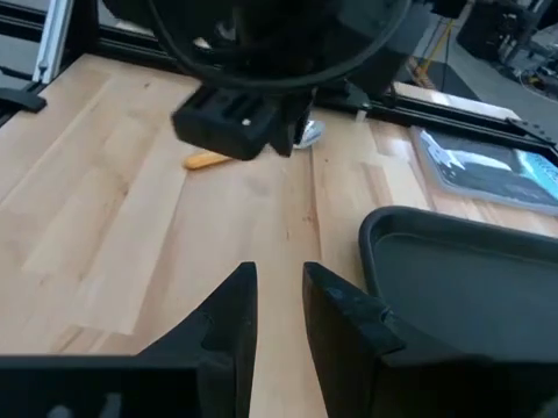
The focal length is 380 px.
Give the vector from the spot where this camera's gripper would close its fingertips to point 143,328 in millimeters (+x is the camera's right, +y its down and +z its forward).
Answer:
(-94, 62, 139)

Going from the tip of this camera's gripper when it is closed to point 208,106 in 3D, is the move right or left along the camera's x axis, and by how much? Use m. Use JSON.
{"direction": "left", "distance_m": 0.039}

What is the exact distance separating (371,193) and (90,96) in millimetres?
354

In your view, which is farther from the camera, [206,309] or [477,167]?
[477,167]

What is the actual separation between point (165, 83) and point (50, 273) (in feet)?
1.097

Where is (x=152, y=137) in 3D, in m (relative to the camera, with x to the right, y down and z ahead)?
(-0.141, -0.080, 0.410)

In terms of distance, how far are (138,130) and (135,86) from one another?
0.348 feet

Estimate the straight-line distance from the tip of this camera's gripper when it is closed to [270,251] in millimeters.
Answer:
223

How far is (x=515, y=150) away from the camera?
61.0cm

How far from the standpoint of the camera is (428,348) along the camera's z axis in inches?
2.48

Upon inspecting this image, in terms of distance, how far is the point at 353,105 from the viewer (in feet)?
1.819

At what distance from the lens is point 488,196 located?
0.488 metres

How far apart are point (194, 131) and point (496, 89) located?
422.2 cm

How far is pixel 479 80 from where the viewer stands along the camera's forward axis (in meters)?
3.793

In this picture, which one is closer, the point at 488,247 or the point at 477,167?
the point at 488,247

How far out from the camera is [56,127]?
38.3 cm

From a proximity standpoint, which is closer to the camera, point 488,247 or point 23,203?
point 23,203

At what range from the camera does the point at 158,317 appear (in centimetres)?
25.7

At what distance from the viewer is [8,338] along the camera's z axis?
219 mm

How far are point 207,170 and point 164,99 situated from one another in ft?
0.495

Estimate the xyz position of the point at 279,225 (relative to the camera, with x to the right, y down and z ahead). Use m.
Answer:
(0.000, 0.016, 0.359)

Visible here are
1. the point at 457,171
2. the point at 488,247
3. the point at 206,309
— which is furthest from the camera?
the point at 457,171

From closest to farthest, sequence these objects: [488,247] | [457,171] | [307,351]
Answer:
[307,351]
[488,247]
[457,171]

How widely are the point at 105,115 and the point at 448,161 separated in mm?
442

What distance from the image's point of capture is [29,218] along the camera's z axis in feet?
0.945

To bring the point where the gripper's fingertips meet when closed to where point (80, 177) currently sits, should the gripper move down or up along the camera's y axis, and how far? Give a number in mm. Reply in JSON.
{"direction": "up", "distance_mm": 49}

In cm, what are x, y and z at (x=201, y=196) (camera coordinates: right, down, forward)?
(-7.5, -1.2, 36.0)
